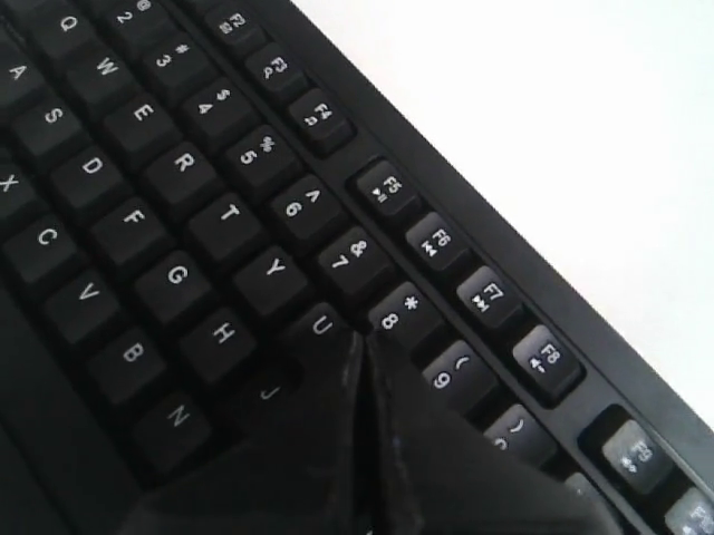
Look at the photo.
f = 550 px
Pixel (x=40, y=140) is 0.02 m above the tabletop.
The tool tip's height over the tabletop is 0.03 m.
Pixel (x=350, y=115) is 0.02 m above the tabletop.
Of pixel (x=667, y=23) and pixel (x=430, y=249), pixel (x=430, y=249) is higher.
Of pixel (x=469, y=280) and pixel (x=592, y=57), pixel (x=592, y=57) is lower.
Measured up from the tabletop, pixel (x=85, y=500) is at 0.02 m.
